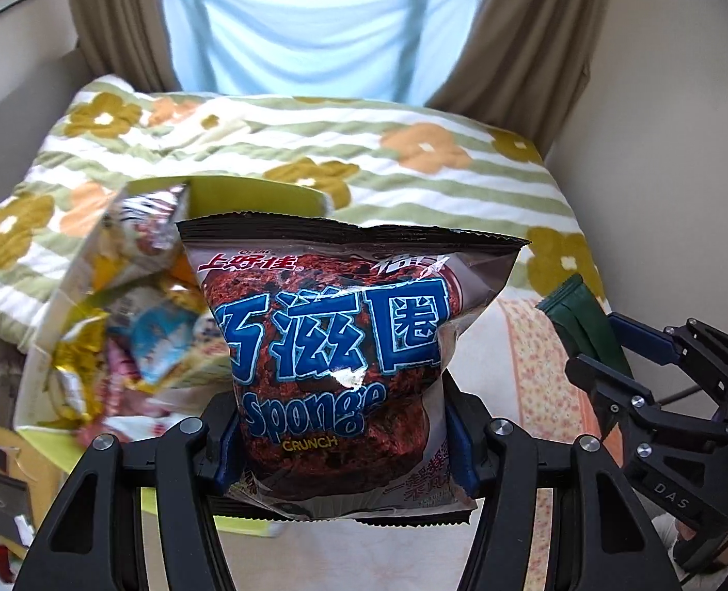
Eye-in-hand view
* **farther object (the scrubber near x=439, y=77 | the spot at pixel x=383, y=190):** Scrubber not visible.
* **deeper object, the spot at pixel x=469, y=196 vs the puffy brown Sponge Crunch bag near x=348, y=371:** spot at pixel x=469, y=196
